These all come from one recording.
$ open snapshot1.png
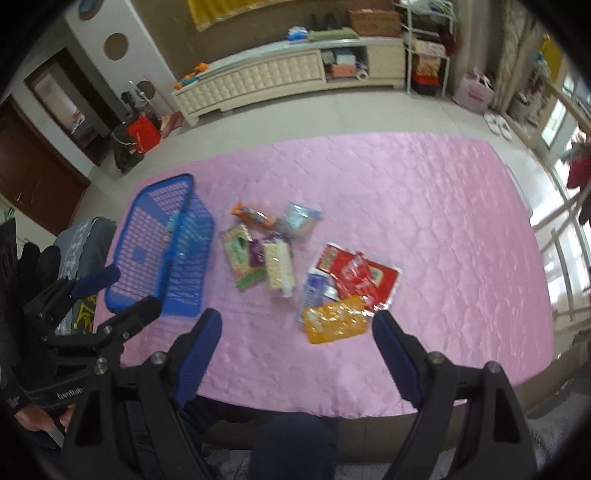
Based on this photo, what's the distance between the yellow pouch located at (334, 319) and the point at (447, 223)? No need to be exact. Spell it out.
twenty-seven centimetres
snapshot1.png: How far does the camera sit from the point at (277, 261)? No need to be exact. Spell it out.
thirty-six centimetres
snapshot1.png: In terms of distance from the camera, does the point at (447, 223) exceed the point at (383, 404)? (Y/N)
Y
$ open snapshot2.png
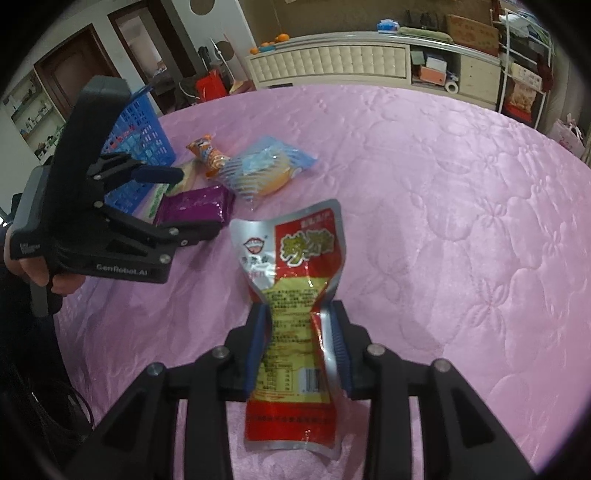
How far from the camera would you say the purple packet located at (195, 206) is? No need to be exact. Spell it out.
nineteen centimetres
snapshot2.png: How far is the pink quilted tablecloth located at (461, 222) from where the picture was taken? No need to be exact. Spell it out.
thirteen centimetres
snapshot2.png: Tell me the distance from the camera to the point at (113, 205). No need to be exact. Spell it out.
twenty-two centimetres
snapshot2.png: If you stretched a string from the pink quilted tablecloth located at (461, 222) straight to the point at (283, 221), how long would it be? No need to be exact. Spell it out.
thirteen centimetres
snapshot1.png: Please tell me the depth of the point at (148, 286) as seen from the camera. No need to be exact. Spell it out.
forty-one centimetres
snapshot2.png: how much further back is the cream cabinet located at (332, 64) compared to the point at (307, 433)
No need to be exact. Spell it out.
one hundred centimetres
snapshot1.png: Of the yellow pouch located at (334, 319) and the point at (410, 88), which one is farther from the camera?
the point at (410, 88)
